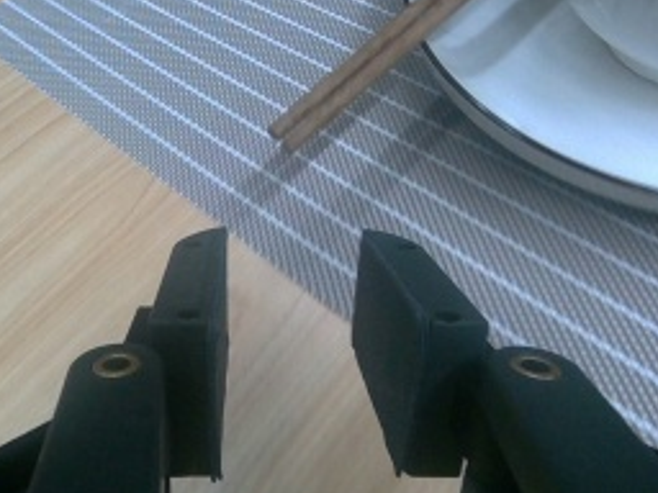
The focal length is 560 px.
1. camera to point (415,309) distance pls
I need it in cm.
8.1 centimetres
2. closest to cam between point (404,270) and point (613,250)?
point (404,270)
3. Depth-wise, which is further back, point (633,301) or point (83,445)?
point (633,301)
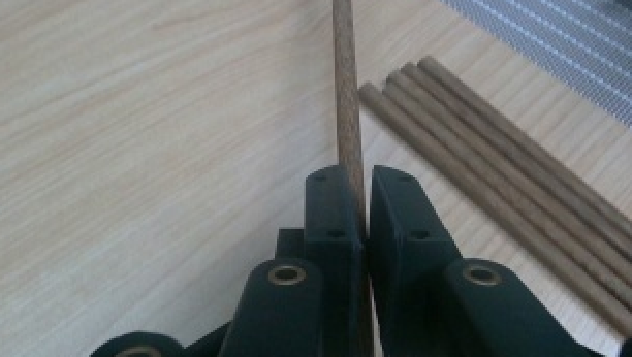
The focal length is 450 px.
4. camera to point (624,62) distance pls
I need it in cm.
19.7 centimetres
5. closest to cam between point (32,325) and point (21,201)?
point (32,325)
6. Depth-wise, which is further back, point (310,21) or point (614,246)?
point (310,21)
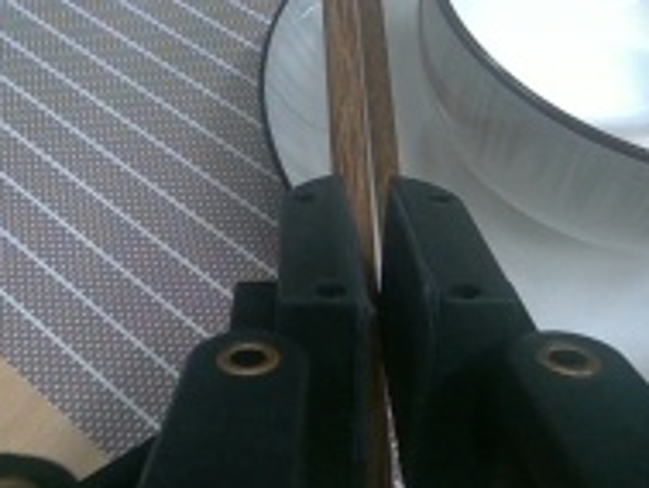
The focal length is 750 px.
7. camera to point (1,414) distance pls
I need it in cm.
17.9 centimetres
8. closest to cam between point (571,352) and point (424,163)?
point (571,352)
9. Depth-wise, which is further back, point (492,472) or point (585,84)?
point (585,84)
